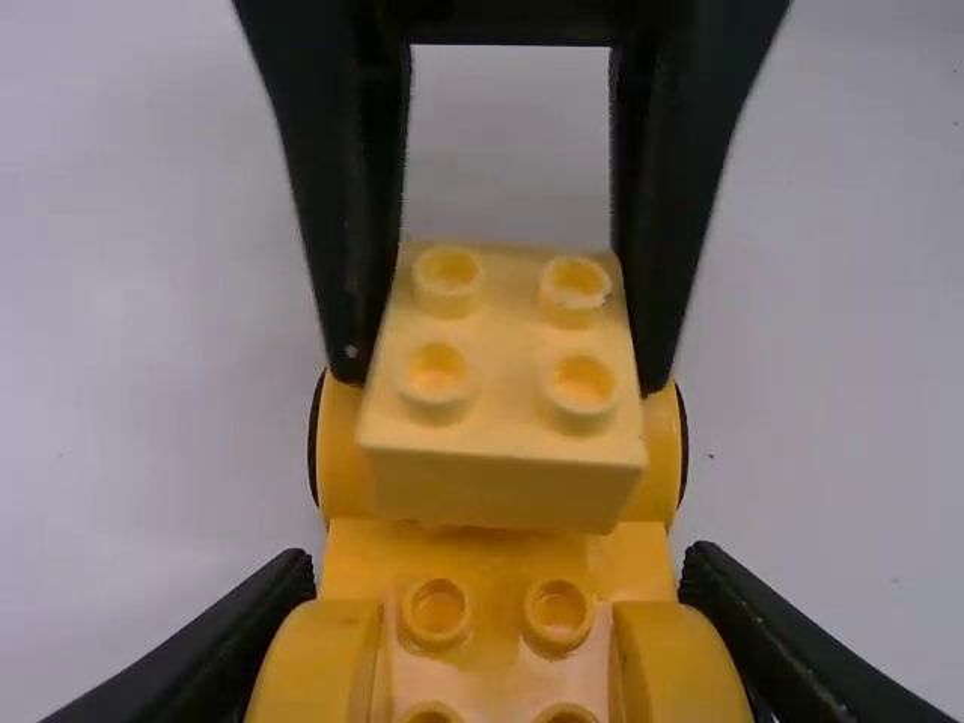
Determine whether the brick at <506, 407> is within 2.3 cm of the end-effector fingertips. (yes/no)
No.
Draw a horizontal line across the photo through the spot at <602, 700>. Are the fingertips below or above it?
Above.
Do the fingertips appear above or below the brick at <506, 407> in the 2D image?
Below.
